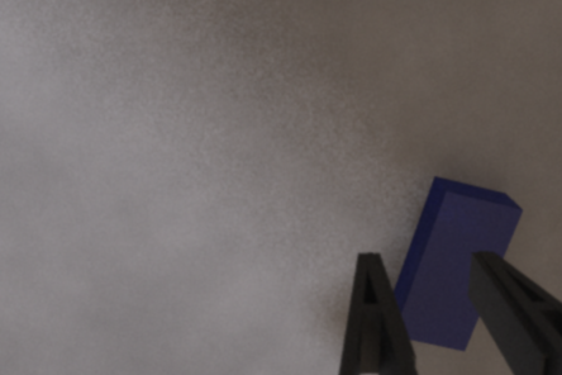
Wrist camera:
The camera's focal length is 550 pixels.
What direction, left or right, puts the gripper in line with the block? The answer is right.
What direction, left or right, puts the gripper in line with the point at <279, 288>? The answer is left.
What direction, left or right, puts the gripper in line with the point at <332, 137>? The answer is left.
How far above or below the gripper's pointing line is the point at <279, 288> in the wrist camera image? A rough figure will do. That's 47 mm down, gripper frame.
